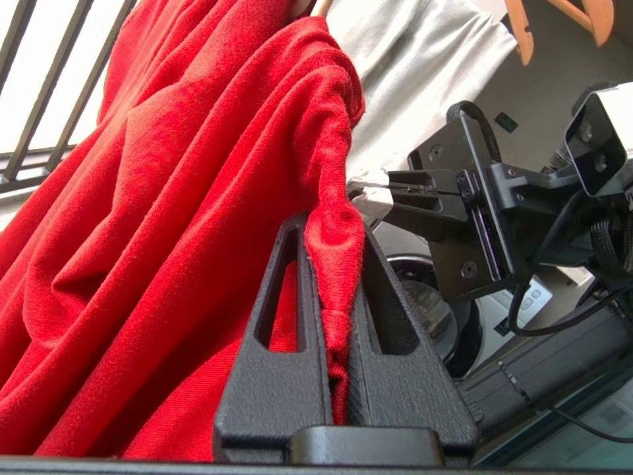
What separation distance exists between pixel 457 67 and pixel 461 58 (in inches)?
1.04

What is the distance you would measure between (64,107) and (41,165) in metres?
0.165

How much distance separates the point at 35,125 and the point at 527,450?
1.699 metres

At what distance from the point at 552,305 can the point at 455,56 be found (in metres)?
0.966

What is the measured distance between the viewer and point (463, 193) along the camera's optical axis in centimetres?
27.3

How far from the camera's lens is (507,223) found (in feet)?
0.882

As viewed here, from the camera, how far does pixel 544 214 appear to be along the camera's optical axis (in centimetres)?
27.7

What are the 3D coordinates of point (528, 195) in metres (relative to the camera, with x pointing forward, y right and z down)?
(0.278, 0.132, -0.026)

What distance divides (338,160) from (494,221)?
0.167 meters

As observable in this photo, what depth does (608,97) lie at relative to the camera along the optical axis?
23.8 centimetres

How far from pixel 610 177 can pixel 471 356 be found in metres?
1.295

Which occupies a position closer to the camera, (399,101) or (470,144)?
(470,144)

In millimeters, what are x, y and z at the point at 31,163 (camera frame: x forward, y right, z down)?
(1028, -722, -187)

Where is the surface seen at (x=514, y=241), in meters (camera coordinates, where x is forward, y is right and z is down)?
(0.272, 0.121, 0.002)

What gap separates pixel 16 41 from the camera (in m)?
0.743

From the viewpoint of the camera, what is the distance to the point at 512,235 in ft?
0.895

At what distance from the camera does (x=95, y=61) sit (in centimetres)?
101.0

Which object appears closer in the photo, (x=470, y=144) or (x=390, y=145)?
(x=470, y=144)

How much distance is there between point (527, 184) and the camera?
273mm

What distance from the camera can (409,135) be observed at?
69.8 centimetres
